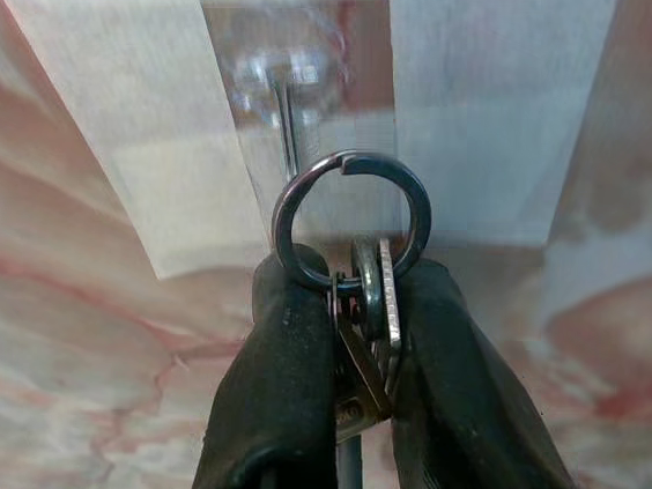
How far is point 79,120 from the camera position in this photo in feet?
0.288

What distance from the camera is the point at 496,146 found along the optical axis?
8.5cm

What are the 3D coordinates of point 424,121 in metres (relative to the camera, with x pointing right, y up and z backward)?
(0.017, 0.021, -0.082)

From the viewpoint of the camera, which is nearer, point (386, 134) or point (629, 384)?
point (386, 134)

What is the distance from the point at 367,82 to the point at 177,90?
3.3 centimetres

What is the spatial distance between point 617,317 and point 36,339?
184mm

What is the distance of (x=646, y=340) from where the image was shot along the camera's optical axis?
0.130 meters

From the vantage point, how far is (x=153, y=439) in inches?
9.74

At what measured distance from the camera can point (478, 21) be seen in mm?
69

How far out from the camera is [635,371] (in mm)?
144

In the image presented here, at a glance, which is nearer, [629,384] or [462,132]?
[462,132]

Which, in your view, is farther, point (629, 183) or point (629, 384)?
point (629, 384)

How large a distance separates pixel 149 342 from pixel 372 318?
0.104 m

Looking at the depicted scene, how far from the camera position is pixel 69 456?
0.963 feet

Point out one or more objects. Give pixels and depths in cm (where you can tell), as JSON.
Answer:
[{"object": "key ring", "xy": [349, 220]}, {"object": "thin metal hook", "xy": [286, 120], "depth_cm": 8.4}]

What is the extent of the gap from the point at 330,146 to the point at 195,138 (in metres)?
0.025

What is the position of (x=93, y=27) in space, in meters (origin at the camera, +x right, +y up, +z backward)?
(-0.037, 0.034, -0.074)

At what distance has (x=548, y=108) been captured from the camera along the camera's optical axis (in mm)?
78
